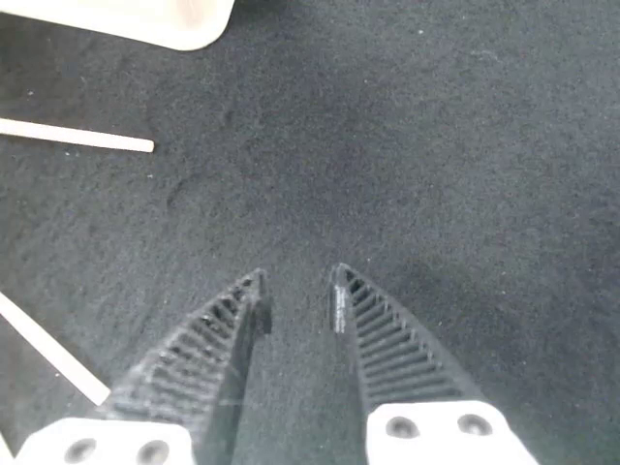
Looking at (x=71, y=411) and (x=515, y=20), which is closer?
(x=71, y=411)

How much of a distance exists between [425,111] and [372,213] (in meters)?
0.051

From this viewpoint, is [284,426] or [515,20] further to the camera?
[515,20]

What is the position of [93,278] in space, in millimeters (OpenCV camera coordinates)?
(-84, 21, 175)

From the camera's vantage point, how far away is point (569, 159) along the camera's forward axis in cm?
18.4

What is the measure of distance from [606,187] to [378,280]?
0.102 m

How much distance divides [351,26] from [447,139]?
0.068 meters

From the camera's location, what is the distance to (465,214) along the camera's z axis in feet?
0.589

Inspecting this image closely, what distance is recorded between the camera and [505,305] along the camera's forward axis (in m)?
0.171

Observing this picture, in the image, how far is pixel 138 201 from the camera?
183mm

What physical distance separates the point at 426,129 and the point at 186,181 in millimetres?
104

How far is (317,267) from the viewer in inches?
6.90

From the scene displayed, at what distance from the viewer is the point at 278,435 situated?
6.35 inches

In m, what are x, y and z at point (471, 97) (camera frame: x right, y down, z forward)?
(0.072, -0.056, 0.191)

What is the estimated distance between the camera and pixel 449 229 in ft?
0.584

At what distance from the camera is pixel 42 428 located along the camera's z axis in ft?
0.529

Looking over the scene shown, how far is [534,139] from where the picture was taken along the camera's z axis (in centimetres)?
18.7

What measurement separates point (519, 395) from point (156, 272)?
0.146m

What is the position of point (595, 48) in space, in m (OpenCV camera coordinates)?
(0.130, -0.079, 0.196)

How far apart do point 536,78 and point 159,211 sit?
0.171 m
